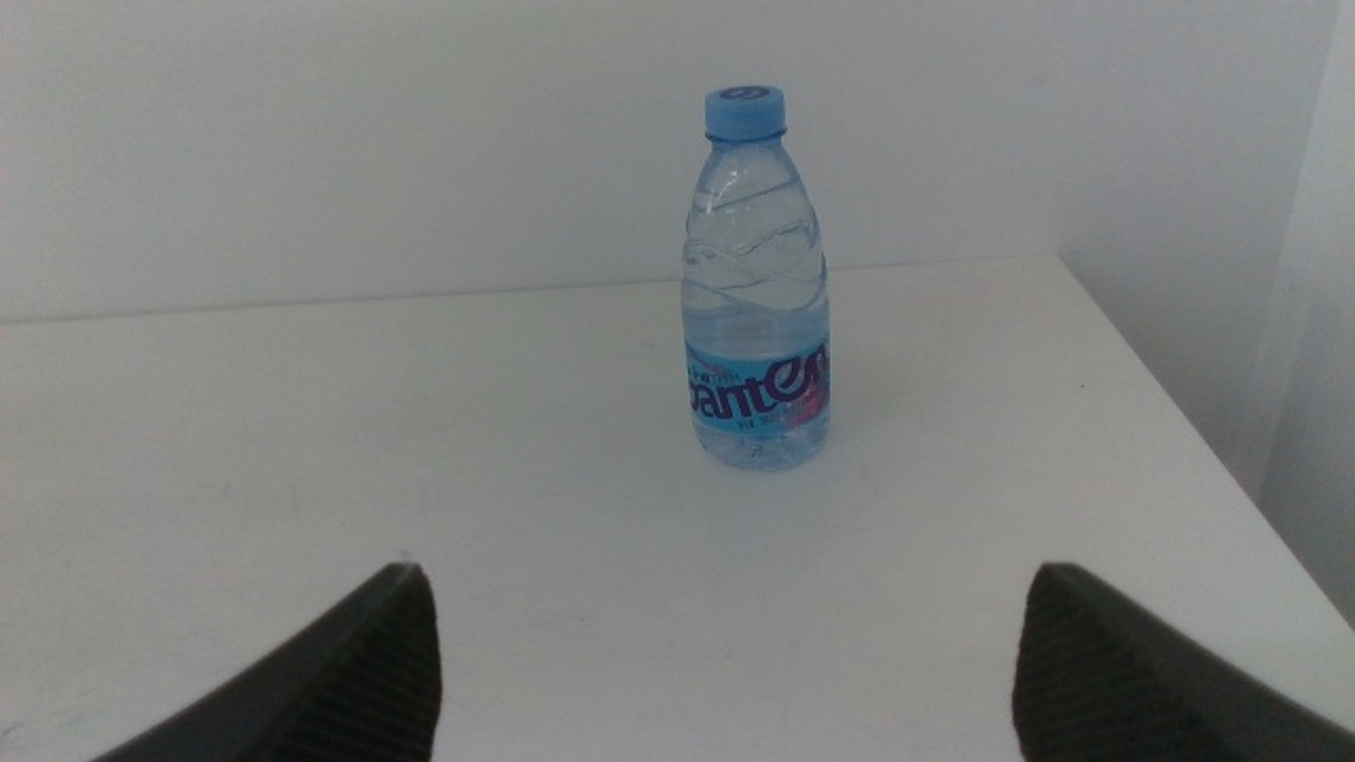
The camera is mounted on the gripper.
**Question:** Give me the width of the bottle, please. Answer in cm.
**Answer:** 6.0

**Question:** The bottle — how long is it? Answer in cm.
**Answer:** 16.4

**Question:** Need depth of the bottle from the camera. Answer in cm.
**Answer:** 39.1

